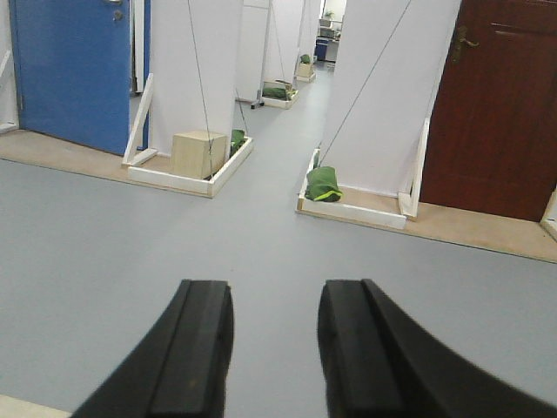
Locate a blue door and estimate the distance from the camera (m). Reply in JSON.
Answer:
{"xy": [74, 70], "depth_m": 3.000}

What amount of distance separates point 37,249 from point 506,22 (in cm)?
280.2

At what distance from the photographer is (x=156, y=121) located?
3.09 m

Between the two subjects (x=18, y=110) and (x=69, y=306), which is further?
(x=18, y=110)

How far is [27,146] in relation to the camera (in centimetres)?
303.9

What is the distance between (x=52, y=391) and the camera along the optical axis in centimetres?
121.8

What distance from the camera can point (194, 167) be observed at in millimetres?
2646

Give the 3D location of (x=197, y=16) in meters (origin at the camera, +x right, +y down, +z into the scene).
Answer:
(-0.487, -1.136, 2.784)

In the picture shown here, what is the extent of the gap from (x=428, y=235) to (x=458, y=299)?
638 mm

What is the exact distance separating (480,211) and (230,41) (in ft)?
6.76

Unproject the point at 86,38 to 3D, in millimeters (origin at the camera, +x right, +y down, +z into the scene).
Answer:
(-1238, -1025, 2878)

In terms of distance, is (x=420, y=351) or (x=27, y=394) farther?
(x=27, y=394)

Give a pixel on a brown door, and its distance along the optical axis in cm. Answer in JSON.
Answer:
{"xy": [505, 104], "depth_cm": 272.6}

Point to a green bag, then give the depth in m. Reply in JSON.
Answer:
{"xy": [324, 185], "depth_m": 2.571}

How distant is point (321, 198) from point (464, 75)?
47.23 inches

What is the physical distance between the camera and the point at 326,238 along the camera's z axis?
2310mm

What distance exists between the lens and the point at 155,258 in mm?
1912

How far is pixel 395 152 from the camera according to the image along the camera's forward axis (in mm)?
2928

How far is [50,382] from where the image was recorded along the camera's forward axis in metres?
1.24

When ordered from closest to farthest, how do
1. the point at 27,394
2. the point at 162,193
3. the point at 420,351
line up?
the point at 420,351 → the point at 27,394 → the point at 162,193
